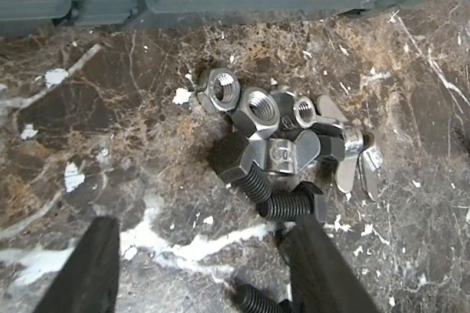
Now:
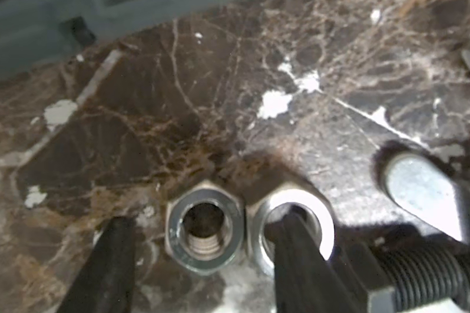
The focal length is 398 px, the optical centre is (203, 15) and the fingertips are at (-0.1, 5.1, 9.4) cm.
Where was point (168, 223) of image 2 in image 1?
[116, 162]
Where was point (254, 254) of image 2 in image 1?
[166, 187]
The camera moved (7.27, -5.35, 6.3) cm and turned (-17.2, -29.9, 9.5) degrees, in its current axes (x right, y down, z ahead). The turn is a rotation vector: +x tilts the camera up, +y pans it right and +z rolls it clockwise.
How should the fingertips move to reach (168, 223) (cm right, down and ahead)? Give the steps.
In image 1: (116, 162)
Lens distortion: small
With the camera's turn undone = (116, 162) rotated by (17.2, 29.9, -9.5) degrees = (344, 32)
Parallax in y = 32 - 223 = -191 px
Pixels from centre = 32 - 15 = 17 px
Depth = (focal length * move down - pixels from centre * move ahead) / parallax = (398 * (-5.35) - 17 * 6.3) / (-191) = (-2129.3 - 107.1) / (-191) = -2236.4 / (-191) = 11.7 cm
Right of the camera ~ -1.0 cm
Down from the camera ~ 5.8 cm
Offset = (right, down, depth) - fingertips = (-1.0, 5.8, 11.7) - (-0.1, 5.1, 9.4) = (-0.9, 0.7, 2.3) cm
If I closed now, would that point be between the fingertips? no
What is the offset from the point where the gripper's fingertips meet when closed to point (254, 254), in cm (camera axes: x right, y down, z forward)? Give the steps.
In image 1: (166, 187)
Lens distortion: small
With the camera's turn undone = (166, 187) rotated by (17.2, 29.9, -9.5) degrees = (401, 53)
Parallax in y = 53 - 254 = -201 px
Pixels from centre = 53 - 15 = 38 px
Depth = (focal length * move down - pixels from centre * move ahead) / parallax = (398 * (-5.35) - 38 * 6.3) / (-201) = (-2129.3 - 239.4) / (-201) = -2368.7 / (-201) = 11.8 cm
Right of the camera ~ 1.5 cm
Down from the camera ~ 6.7 cm
Offset = (right, down, depth) - fingertips = (1.5, 6.7, 11.8) - (-0.1, 5.1, 9.4) = (1.6, 1.6, 2.4) cm
If I closed now, would that point be between the fingertips? no
